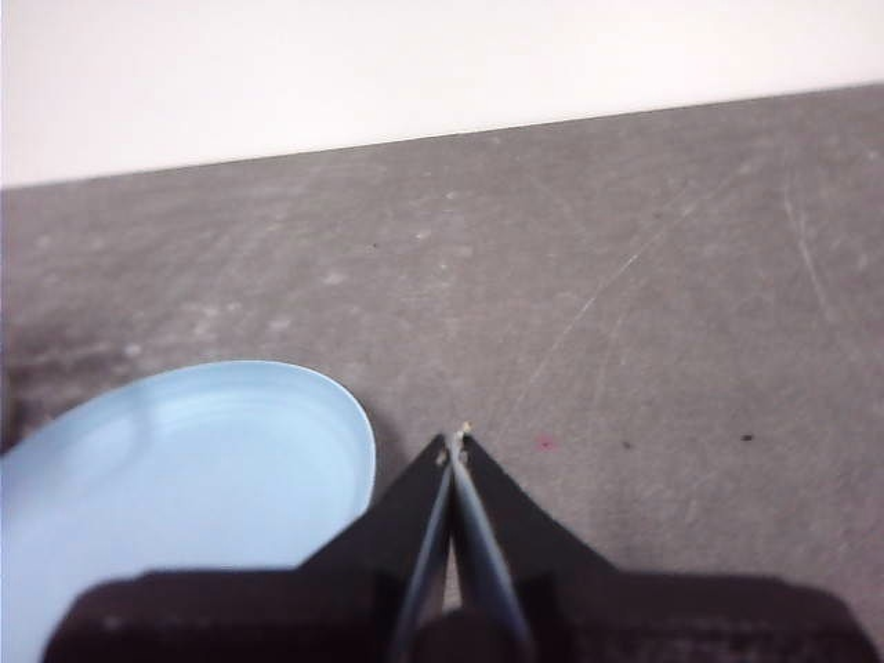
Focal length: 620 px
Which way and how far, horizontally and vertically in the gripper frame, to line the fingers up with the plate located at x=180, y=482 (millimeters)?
136mm to the left and 112mm down
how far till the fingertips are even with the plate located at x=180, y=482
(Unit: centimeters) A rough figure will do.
15cm
